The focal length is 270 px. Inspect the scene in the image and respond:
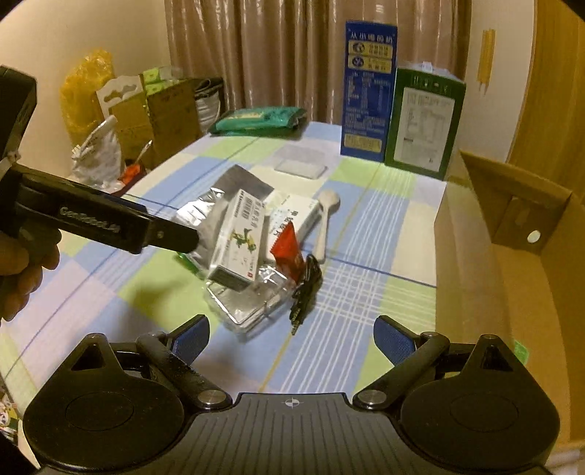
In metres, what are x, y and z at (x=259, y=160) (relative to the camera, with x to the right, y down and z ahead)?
(-0.063, -0.182, 0.518)

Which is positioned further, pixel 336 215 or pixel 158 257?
pixel 336 215

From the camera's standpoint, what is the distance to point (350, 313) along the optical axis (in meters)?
0.28

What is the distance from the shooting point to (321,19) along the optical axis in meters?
1.01

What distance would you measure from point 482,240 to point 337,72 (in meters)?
1.38

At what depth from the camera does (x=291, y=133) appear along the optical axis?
601 millimetres

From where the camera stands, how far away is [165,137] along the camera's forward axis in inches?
43.03

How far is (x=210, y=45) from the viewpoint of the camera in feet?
4.26

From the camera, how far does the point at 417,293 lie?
290mm

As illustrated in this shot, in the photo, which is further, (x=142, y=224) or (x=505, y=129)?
(x=505, y=129)

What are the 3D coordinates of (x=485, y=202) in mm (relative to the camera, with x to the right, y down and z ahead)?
(269, -70, 305)

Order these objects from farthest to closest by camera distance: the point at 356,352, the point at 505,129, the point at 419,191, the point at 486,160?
1. the point at 505,129
2. the point at 419,191
3. the point at 486,160
4. the point at 356,352

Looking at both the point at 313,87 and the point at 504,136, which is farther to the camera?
the point at 313,87

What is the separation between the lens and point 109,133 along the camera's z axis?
2.928 feet

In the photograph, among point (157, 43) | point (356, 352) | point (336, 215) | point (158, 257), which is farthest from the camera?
point (157, 43)

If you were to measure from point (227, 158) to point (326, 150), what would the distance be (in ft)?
0.68

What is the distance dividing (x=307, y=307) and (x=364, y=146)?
0.36 meters

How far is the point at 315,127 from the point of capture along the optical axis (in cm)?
64.5

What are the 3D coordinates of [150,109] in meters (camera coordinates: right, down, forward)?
(-0.597, -0.611, 0.935)

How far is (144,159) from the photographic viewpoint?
1.06 meters

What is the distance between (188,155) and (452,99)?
54.0 centimetres

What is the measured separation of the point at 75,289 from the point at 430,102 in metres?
0.63

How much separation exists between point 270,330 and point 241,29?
1653 mm
